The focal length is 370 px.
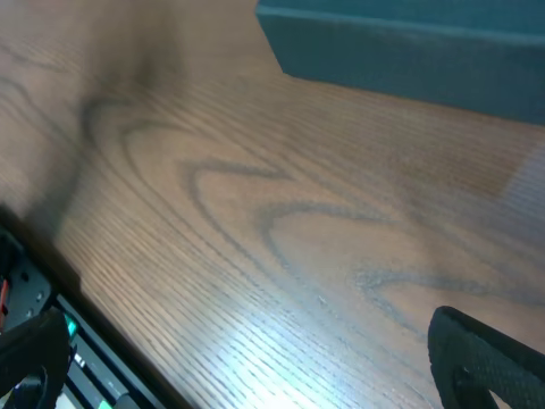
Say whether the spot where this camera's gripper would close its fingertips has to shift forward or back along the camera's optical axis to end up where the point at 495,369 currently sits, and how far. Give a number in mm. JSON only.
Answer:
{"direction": "back", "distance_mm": 20}

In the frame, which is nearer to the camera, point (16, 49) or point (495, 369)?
point (495, 369)

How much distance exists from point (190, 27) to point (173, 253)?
259mm

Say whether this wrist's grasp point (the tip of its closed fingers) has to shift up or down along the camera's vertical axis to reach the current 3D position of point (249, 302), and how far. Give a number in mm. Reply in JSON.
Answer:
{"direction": "down", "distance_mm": 45}

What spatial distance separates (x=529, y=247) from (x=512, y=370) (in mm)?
210

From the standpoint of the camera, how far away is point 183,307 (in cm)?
31.6

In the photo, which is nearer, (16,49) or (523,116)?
(523,116)

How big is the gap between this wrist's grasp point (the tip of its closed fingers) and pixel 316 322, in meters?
0.192

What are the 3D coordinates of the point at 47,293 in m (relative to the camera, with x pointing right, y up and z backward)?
(-0.219, -0.087, -0.340)

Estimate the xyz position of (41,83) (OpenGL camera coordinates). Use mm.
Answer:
(-326, 171, -490)

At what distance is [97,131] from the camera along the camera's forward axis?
0.420 m

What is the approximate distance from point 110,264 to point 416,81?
0.315m

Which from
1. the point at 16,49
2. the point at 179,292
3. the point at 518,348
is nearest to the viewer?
the point at 518,348

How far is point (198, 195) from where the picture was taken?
0.342m

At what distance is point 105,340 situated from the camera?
32.1 centimetres

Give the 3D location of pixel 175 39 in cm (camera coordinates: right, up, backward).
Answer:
(-11.2, 19.1, -41.5)

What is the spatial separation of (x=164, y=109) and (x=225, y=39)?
9.9cm

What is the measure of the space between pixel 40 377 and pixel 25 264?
0.353m

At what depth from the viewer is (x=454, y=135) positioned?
0.916ft

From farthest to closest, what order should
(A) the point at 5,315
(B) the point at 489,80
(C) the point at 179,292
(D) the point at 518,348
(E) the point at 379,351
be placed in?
(A) the point at 5,315 > (C) the point at 179,292 > (E) the point at 379,351 > (B) the point at 489,80 > (D) the point at 518,348

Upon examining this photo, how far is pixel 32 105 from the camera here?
48.4 centimetres

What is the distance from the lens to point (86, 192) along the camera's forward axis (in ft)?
1.303

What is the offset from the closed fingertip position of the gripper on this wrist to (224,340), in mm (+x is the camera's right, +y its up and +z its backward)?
(-31, -75, -201)

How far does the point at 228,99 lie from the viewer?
362 mm

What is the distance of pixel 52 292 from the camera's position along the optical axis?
34.1 cm

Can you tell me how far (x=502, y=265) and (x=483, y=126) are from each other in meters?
0.099

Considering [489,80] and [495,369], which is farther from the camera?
[489,80]
